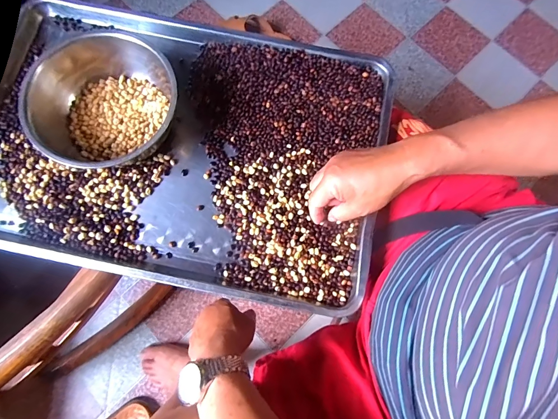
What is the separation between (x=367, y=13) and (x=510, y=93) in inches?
21.65

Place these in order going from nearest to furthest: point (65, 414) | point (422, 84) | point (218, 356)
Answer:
point (218, 356) < point (65, 414) < point (422, 84)

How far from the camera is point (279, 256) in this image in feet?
1.394

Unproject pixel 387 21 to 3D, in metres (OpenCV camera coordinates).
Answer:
(0.358, -0.619, 1.026)

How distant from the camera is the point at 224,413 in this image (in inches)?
11.90

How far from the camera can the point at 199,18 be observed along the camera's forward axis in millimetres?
970

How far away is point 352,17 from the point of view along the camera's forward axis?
40.25 inches

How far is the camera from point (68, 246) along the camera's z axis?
420mm

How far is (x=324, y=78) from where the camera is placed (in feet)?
1.563

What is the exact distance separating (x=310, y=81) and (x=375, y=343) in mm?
372

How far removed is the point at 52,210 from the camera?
42.8 cm

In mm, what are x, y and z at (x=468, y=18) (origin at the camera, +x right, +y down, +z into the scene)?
(620, -626, 1025)

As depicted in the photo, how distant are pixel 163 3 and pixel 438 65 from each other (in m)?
0.900

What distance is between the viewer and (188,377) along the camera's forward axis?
340 mm

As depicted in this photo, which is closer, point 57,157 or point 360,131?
point 57,157

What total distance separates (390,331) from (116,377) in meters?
0.715

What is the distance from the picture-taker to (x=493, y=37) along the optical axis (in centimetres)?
101.4

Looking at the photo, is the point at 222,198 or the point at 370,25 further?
the point at 370,25

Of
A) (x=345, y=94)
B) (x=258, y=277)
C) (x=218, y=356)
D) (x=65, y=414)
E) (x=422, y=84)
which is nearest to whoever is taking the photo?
(x=218, y=356)

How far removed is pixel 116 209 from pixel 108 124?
124 millimetres

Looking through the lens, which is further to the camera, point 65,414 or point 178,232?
point 65,414

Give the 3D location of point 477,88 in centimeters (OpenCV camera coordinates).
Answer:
(68.8, -42.0, 108.5)

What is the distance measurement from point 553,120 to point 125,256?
0.522m
